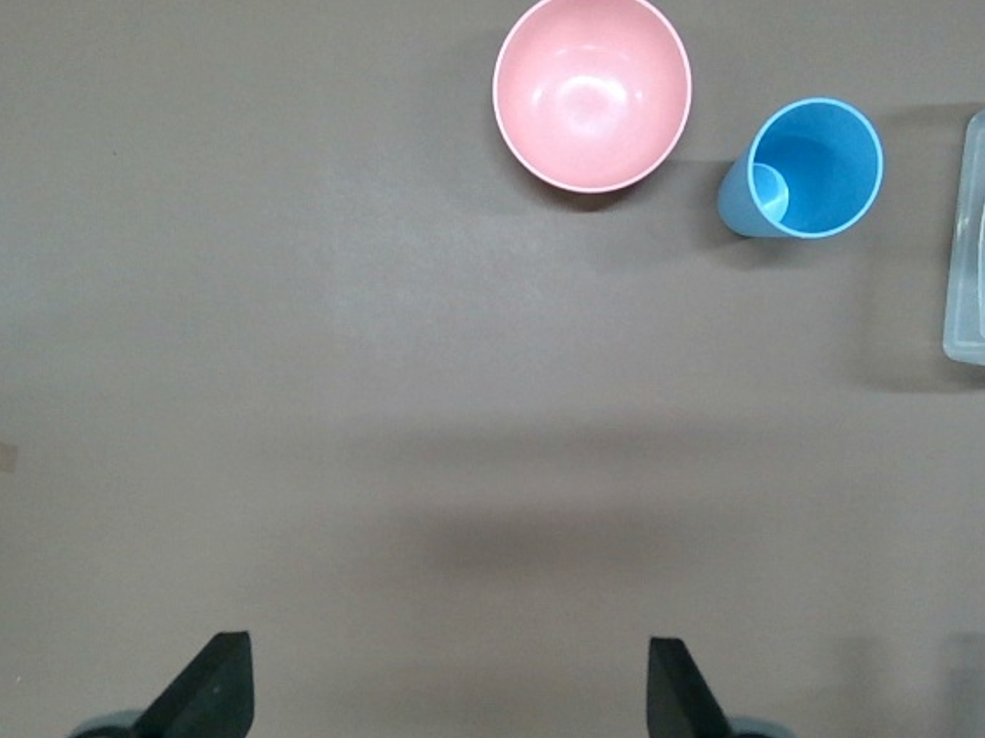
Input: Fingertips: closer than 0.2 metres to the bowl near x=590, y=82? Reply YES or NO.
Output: NO.
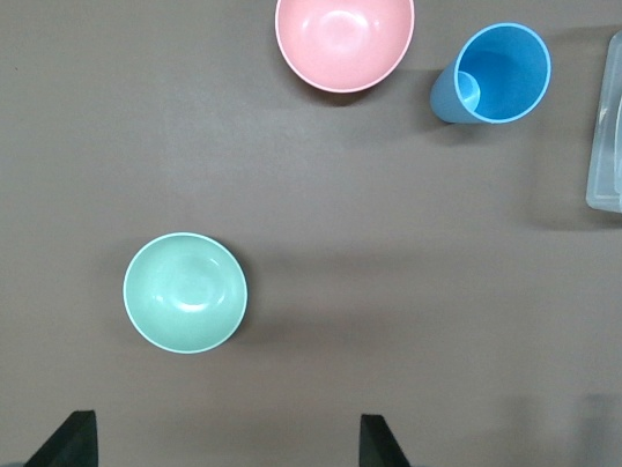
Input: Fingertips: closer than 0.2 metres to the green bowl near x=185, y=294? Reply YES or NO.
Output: NO.
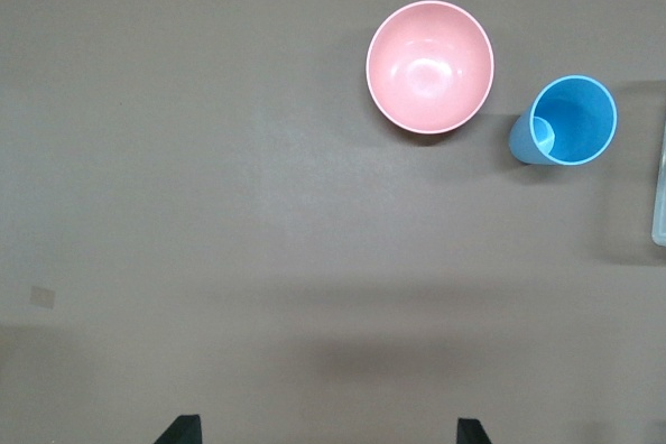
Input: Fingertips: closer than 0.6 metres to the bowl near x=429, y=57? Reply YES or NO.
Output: YES.
